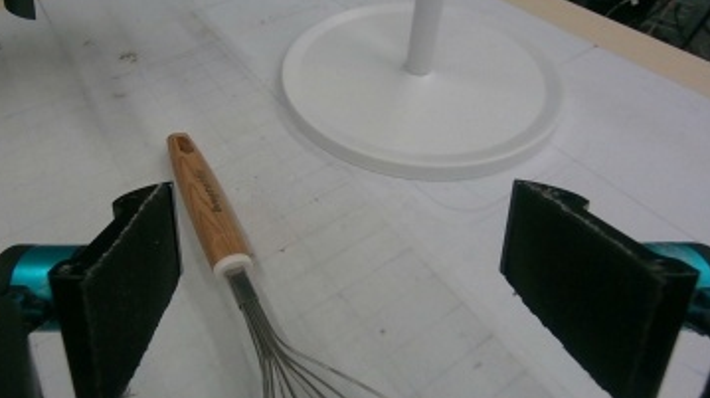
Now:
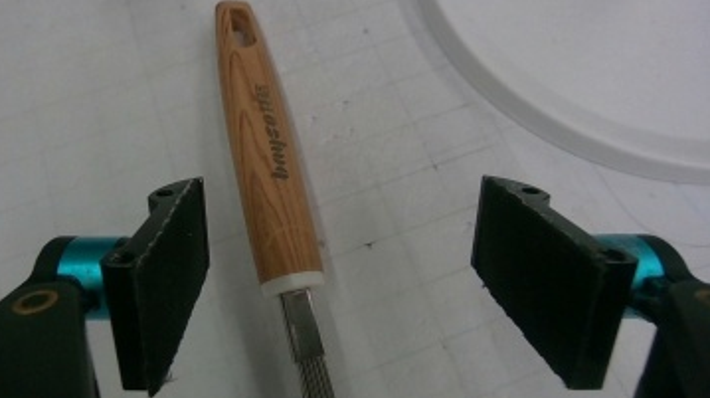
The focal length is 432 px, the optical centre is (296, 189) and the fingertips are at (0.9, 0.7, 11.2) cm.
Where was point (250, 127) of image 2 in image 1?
[195, 190]
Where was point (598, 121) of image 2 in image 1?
[403, 155]
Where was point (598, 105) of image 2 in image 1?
[401, 147]
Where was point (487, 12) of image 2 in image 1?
[329, 114]
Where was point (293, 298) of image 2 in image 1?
[235, 275]
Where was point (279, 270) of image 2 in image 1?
[222, 255]
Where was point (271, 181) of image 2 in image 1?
[212, 213]
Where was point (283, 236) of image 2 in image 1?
[222, 238]
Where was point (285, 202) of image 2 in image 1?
[221, 222]
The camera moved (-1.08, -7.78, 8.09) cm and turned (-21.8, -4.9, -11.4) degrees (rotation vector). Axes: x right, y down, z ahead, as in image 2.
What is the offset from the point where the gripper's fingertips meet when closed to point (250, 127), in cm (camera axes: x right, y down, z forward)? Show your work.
Same point in image 1: (195, 190)
Lens distortion: small
Without the rotation = (195, 190) rotated by (21.8, 4.9, 11.4) degrees = (246, 1)
Disparity in y = 1 - 127 = -126 px
Pixels from centre = 1 - 189 = -188 px
Depth = (focal length * move down - pixels from centre * move ahead) / disparity = (432 * (-7.78) - (-188) * 8.09) / (-126) = (-3360.96 - (-1520.92)) / (-126) = -1840.04 / (-126) = 14.6 cm
Right of the camera = (x - centre x) * depth / focal length = (250 - 296) * 14.6 / 432 = -1.6 cm
Down from the camera = (y - centre y) * depth / focal length = (127 - 189) * 14.6 / 432 = -2.1 cm
From the fingertips = (right, down, depth) - fingertips = (-1.6, -2.1, 14.6) - (0.9, 0.7, 11.2) = (-2.5, -2.8, 3.4) cm
Is that point where the fingertips would close? no
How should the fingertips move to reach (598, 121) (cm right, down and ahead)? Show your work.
Same point in image 1: (403, 155)
Lens distortion: small
Without the rotation = (403, 155) rotated by (21.8, 4.9, 11.4) degrees = (480, 3)
Disparity in x = 480 - 598 = -118 px
Pixels from centre = 480 - 296 = 184 px
Depth = (focal length * move right - pixels from centre * move ahead) / disparity = (432 * (-1.08) - 184 * 8.09) / (-118) = (-466.56 - 1488.56) / (-118) = -1955.12 / (-118) = 16.6 cm
Right of the camera = (x - centre x) * depth / focal length = (598 - 296) * 16.6 / 432 = 11.6 cm
Down from the camera = (y - centre y) * depth / focal length = (121 - 189) * 16.6 / 432 = -2.6 cm
From the fingertips = (right, down, depth) - fingertips = (11.6, -2.6, 16.6) - (0.9, 0.7, 11.2) = (10.7, -3.3, 5.4) cm
Is that point where the fingertips would close? no
